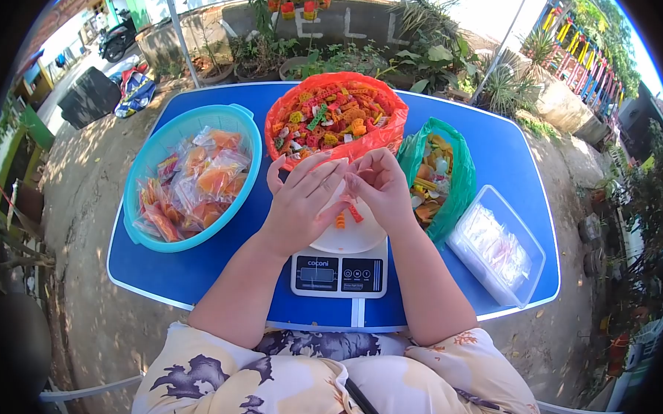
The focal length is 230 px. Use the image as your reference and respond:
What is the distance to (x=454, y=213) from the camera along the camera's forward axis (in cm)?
38.9

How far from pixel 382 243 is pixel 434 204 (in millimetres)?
147

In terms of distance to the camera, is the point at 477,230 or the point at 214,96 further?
the point at 214,96

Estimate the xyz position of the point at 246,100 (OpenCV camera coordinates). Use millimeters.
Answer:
(-275, -344, 639)

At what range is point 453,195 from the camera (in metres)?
0.395

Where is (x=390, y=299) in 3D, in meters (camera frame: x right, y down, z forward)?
(0.100, 0.157, 0.355)

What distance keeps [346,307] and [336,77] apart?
18.49 inches

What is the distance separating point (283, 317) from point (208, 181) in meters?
0.253

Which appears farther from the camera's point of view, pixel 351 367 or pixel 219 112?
pixel 219 112

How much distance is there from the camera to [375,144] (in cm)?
38.9

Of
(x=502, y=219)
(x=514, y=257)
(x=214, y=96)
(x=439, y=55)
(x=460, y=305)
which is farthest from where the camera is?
(x=439, y=55)

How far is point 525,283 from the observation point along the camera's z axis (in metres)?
0.334

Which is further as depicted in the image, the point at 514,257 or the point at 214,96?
the point at 214,96

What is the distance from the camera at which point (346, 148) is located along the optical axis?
1.271ft

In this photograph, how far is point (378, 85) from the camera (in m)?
0.454

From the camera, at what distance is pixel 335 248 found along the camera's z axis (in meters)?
0.357

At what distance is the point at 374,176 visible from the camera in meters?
0.334

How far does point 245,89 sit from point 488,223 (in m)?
0.762

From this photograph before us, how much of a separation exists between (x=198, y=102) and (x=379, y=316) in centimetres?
75.8

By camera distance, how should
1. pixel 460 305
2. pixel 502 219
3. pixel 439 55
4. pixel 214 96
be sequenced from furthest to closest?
pixel 439 55 > pixel 214 96 > pixel 502 219 > pixel 460 305

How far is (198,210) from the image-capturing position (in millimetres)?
327

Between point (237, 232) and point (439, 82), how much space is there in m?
1.700

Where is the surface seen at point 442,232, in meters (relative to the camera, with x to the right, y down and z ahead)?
(0.211, 0.047, 0.394)
